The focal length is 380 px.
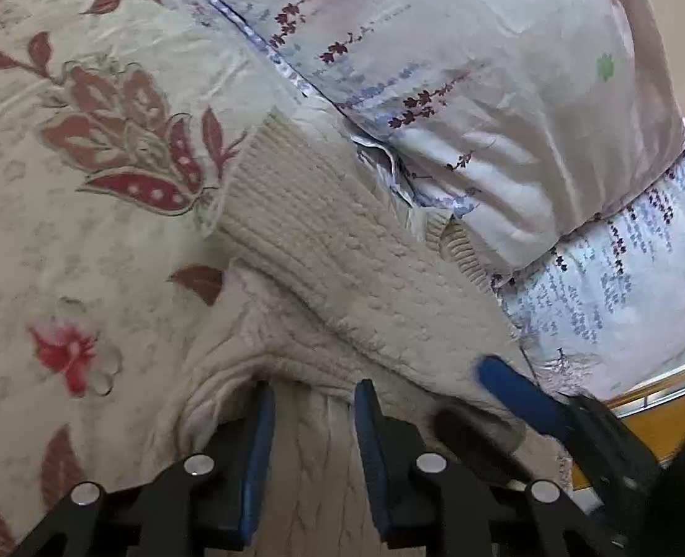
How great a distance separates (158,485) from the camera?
0.064 meters

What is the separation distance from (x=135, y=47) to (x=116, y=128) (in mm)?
59

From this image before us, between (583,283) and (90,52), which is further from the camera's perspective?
(583,283)

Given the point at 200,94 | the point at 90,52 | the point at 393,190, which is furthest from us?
the point at 393,190

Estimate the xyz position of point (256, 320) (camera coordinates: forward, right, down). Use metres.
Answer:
(0.123, -0.028, 0.014)

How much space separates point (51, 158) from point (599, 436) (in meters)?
0.254

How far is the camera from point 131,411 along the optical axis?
0.284 ft

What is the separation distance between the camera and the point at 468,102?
230mm

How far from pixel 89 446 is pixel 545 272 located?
17.83 inches

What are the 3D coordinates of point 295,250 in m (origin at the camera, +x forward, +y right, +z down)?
(0.138, -0.017, -0.010)

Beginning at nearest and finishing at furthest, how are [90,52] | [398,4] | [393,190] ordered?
[90,52]
[398,4]
[393,190]

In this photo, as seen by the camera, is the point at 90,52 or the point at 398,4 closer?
the point at 90,52

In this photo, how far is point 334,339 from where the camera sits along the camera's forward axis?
151 millimetres

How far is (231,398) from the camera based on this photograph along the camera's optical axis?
0.343ft

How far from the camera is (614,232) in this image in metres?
0.374

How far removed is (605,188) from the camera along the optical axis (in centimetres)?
31.3

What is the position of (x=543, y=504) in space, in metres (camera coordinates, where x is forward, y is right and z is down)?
(0.063, 0.044, 0.047)

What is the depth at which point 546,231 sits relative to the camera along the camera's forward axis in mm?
336

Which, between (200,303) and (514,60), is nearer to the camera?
(200,303)

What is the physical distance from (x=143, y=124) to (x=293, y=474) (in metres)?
0.143

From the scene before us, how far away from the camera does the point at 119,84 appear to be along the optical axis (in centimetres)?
12.3

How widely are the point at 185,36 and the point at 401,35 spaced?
0.418 ft

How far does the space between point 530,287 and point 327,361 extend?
1.157ft
